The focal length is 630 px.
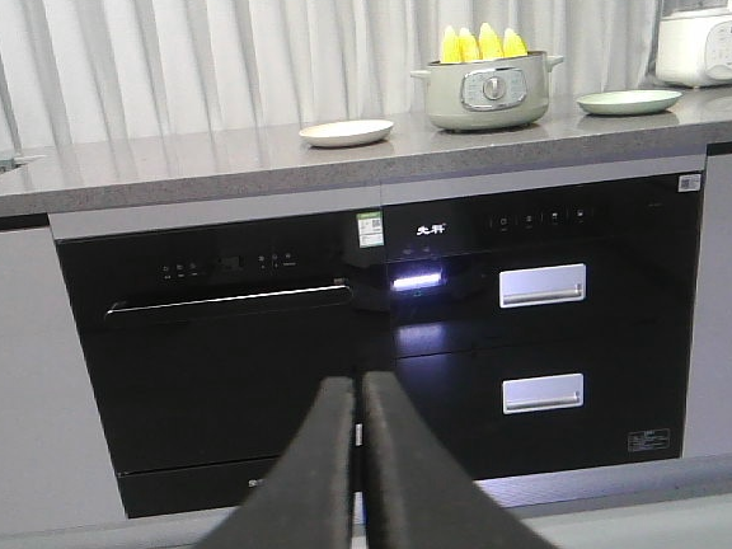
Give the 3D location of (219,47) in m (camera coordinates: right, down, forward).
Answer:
(-0.374, -0.578, 1.607)

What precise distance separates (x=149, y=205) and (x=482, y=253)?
1.984 ft

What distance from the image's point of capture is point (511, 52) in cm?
128.8

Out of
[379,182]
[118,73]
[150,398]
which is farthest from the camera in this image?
[118,73]

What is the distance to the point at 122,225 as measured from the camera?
1112mm

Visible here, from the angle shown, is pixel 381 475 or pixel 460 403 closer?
pixel 381 475

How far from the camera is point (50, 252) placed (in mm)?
1114

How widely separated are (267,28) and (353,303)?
819mm

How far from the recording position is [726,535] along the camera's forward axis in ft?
4.281

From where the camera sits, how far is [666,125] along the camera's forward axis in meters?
1.125

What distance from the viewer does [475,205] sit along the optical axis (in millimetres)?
1148

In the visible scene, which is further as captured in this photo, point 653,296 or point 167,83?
point 167,83

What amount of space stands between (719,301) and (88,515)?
1.329 meters

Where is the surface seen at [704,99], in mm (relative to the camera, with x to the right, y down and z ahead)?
(711, -368, 1352)

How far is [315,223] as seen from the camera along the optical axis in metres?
1.140

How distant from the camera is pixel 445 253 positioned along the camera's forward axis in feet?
3.863

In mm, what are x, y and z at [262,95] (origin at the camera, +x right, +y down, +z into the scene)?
(-273, -470, 1660)

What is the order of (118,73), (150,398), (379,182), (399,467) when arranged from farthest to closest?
1. (118,73)
2. (150,398)
3. (379,182)
4. (399,467)

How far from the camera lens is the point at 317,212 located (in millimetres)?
1132

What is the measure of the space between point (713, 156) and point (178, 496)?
1214 mm

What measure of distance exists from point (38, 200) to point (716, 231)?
121.5 cm

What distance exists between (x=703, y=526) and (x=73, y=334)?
130.2 centimetres
